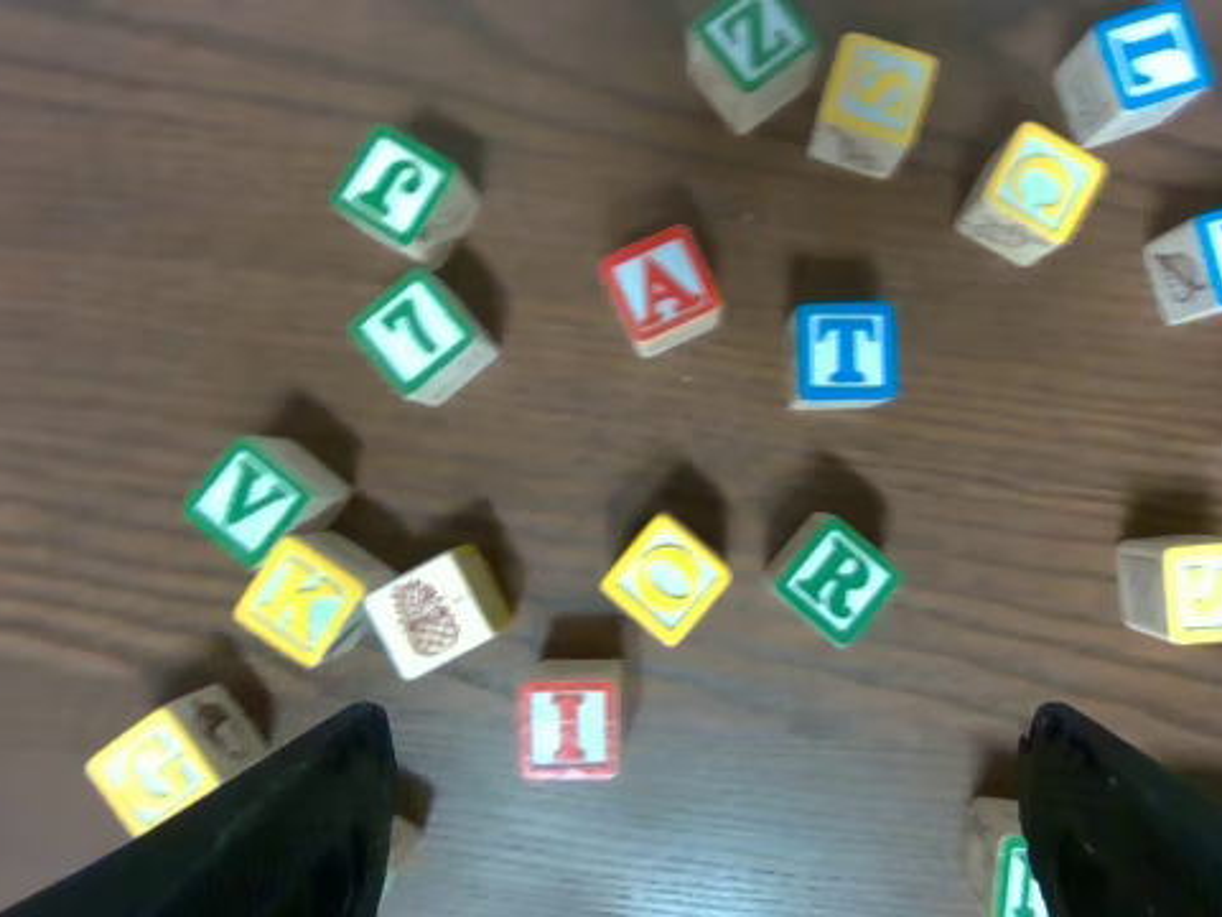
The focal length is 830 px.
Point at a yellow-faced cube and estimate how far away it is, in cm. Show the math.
Pixel: (668, 582)
Opposite edges: (635, 617), (698, 541)
Apparent size = sqrt((698 - 635)**2 + (617 - 541)**2) = 99 px
Real size ~ 3.0 cm
Distance from the camera = focal length * real size / apparent size = 830 * 3.0 / 99 = 25.2 cm
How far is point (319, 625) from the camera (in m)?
0.249
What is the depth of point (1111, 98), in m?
0.260
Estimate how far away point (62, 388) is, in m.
0.280
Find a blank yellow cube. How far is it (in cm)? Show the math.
Pixel: (1192, 574)
Opposite edges: (1192, 536), (1192, 643)
Apparent size = 643 - 536 = 107 px
Real size ~ 3.3 cm
Distance from the camera = focal length * real size / apparent size = 830 * 3.3 / 107 = 25.6 cm
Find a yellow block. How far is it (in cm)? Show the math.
Pixel: (882, 77)
Opposite edges: (830, 75), (927, 104)
Apparent size = sqrt((927 - 830)**2 + (104 - 75)**2) = 101 px
Real size ~ 3.2 cm
Distance from the camera = focal length * real size / apparent size = 830 * 3.2 / 101 = 26.3 cm
